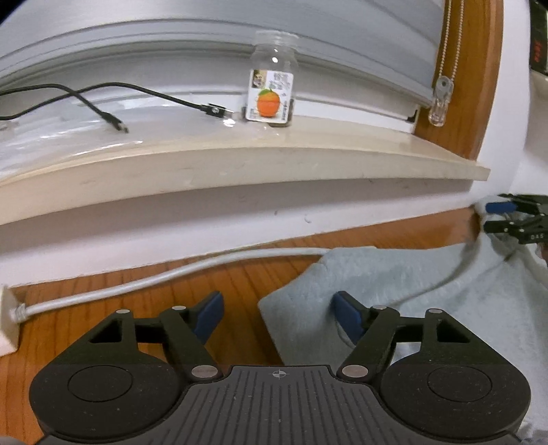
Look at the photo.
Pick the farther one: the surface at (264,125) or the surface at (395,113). the surface at (395,113)
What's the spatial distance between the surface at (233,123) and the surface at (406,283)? around 19.6 centimetres
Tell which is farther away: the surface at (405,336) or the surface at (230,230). the surface at (230,230)
